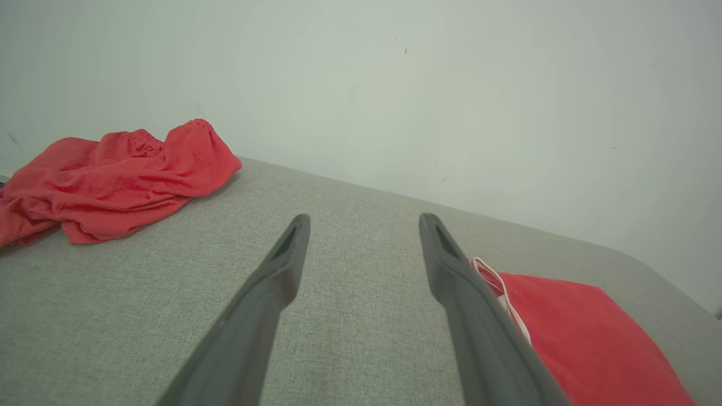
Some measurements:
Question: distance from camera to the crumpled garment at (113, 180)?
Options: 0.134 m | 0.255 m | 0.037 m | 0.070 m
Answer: 0.255 m

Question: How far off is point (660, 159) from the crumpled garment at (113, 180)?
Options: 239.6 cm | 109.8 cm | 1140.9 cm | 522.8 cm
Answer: 109.8 cm

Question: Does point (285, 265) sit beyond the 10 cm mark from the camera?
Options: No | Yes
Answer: No

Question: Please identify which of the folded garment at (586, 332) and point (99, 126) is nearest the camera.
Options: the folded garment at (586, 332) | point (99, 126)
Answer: the folded garment at (586, 332)

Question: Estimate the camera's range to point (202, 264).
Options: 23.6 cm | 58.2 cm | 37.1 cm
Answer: 23.6 cm

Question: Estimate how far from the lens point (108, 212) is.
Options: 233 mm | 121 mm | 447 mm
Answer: 233 mm

